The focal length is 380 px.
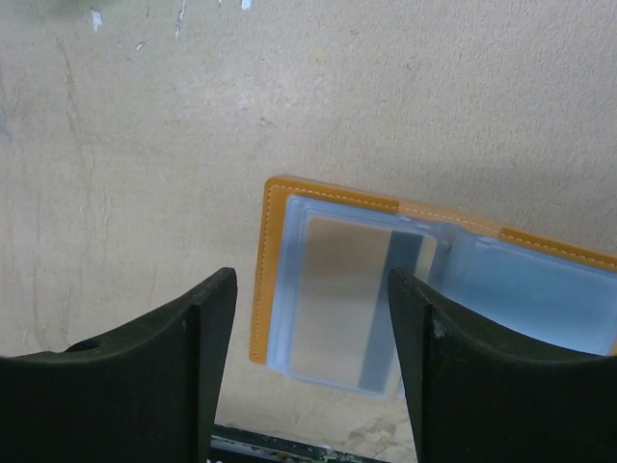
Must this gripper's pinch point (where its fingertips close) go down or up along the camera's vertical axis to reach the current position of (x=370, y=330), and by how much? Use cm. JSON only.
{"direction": "down", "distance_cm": 3.0}

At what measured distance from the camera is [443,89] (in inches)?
5.62

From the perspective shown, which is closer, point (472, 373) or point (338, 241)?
point (472, 373)

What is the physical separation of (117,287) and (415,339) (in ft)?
0.583

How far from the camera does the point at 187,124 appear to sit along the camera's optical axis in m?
0.172

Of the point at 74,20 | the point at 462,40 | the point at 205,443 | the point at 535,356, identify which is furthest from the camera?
the point at 74,20

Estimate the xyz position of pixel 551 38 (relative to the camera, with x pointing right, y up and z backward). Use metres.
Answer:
(0.082, 0.069, -0.130)

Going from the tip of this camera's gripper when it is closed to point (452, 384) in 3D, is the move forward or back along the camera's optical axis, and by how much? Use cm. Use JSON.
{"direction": "back", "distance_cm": 6.7}

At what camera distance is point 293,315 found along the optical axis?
194mm

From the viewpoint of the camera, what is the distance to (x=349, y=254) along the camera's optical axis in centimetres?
17.5

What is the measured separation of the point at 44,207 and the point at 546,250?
0.252 m

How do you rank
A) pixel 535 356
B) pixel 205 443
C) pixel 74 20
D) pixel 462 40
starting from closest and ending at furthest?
1. pixel 535 356
2. pixel 205 443
3. pixel 462 40
4. pixel 74 20

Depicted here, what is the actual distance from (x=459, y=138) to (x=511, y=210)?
0.036 metres

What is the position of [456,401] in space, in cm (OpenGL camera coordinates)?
(3.0, -3.5, -8.0)

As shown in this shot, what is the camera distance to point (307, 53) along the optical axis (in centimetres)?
15.0

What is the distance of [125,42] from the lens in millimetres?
165

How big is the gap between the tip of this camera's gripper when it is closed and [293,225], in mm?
34

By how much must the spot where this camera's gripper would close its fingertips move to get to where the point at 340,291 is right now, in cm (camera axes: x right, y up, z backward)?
(1.4, -1.1, -3.4)

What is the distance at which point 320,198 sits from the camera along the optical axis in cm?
16.8

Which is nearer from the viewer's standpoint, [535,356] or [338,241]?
[535,356]

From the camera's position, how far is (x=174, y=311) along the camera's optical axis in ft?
0.324

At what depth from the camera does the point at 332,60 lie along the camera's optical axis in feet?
0.487

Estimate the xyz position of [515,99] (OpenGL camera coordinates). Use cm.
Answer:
(7.4, 5.1, -13.8)

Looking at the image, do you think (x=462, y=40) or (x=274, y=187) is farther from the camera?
(x=274, y=187)

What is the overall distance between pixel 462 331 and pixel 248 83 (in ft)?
0.424

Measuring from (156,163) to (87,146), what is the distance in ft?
0.130

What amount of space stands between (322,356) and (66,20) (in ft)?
0.657
